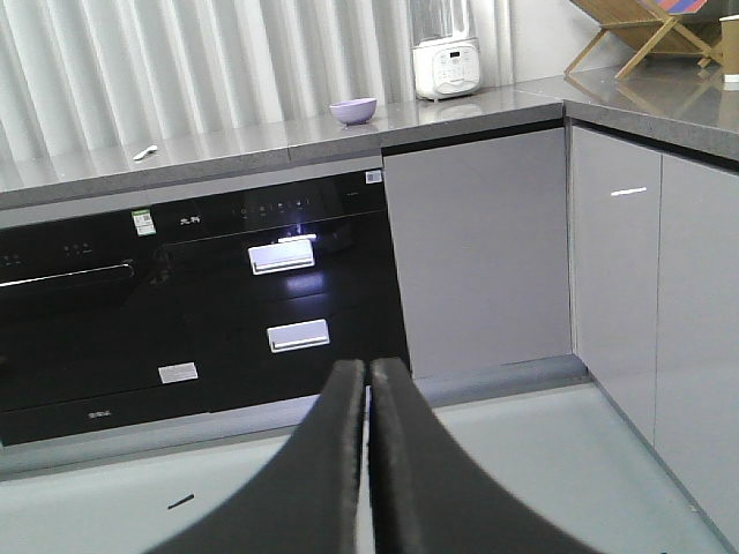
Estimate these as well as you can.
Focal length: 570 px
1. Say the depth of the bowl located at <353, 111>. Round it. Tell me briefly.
About 1.6 m.
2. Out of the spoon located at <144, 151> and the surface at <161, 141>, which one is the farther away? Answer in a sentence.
The surface at <161, 141> sits farther back.
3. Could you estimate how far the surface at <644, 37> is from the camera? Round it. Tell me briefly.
Around 1.7 m.
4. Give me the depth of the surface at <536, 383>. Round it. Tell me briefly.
Somewhere near 1.7 m.
